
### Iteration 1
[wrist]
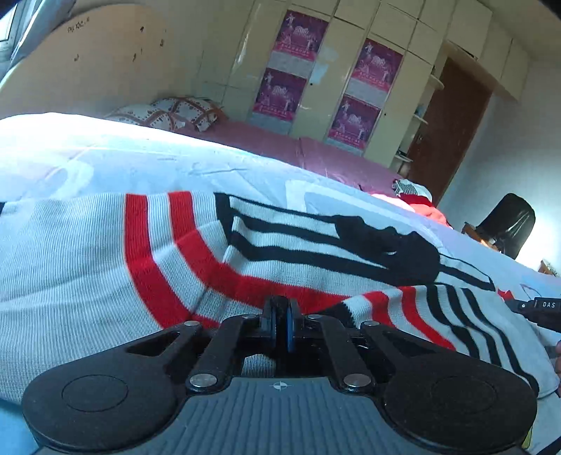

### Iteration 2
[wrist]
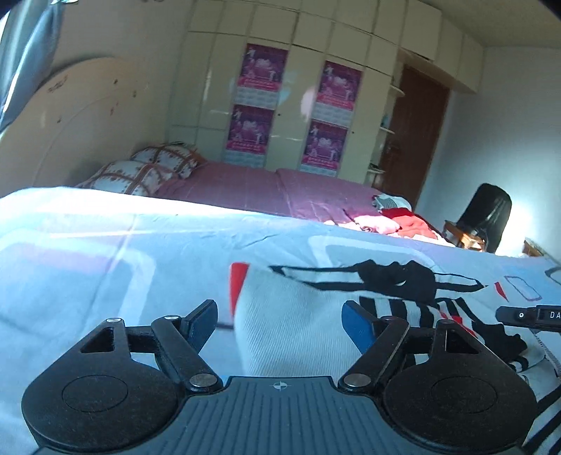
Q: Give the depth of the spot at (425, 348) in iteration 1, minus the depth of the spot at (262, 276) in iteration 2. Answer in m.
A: -0.16 m.
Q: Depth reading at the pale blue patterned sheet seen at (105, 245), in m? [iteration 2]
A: 0.24 m.

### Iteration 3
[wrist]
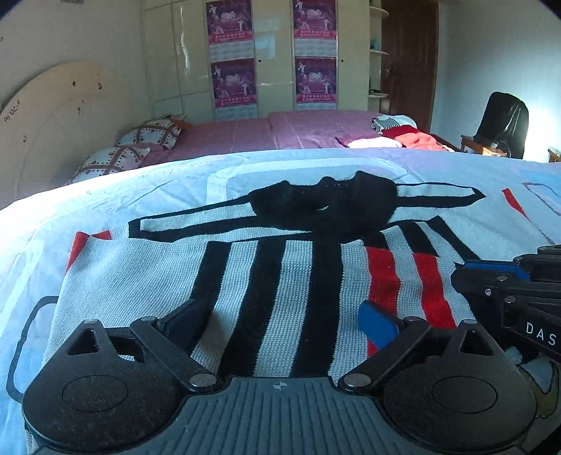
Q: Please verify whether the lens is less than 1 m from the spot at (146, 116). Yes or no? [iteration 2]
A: No.
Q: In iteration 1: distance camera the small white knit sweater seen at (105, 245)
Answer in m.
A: 0.14 m.
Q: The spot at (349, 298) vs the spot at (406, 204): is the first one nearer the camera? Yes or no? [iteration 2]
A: Yes.
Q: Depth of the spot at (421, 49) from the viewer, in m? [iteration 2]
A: 1.92 m.
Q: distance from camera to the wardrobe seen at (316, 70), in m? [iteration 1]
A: 1.94 m.
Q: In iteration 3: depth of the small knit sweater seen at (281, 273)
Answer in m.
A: 0.16 m.
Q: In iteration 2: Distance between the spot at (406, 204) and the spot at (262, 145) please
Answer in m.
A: 1.42 m.
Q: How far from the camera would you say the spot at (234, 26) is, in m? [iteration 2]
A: 1.72 m.
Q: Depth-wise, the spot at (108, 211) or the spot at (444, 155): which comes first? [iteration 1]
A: The spot at (108, 211).
